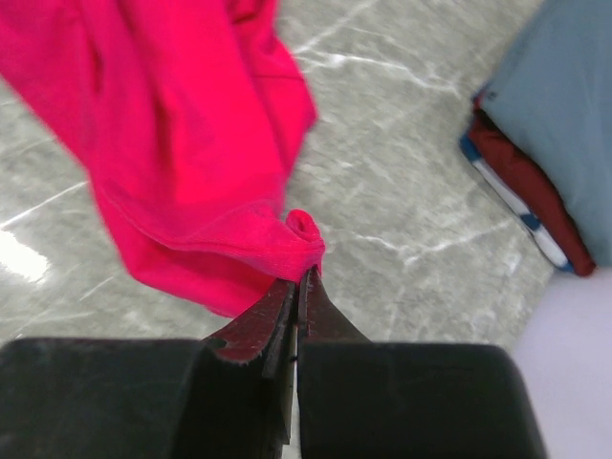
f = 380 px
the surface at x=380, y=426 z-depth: 2.9cm
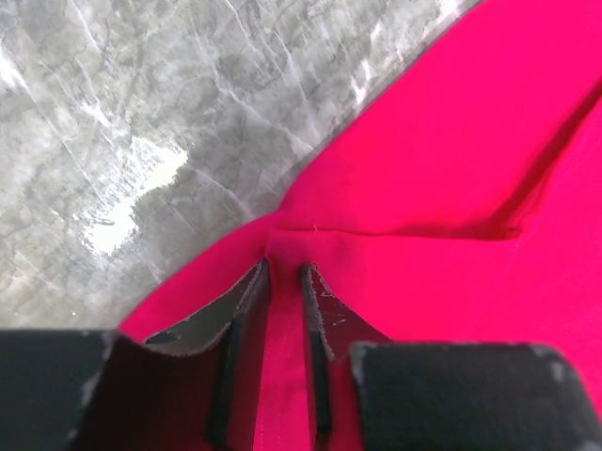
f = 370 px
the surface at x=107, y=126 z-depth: 13.7cm
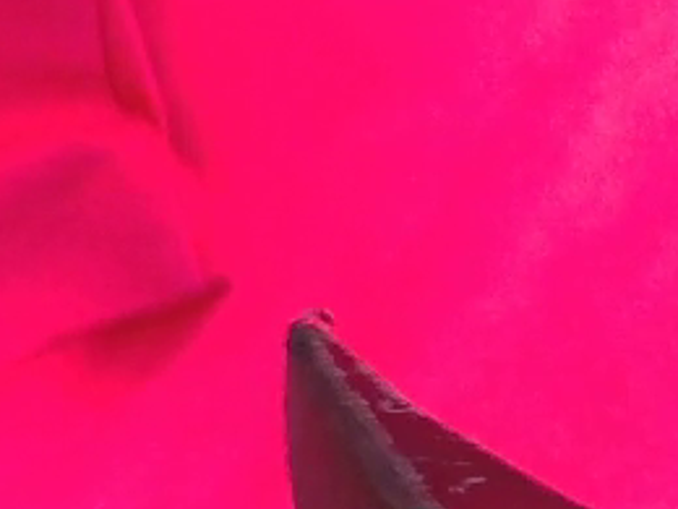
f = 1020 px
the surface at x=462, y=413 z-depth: 22.6cm
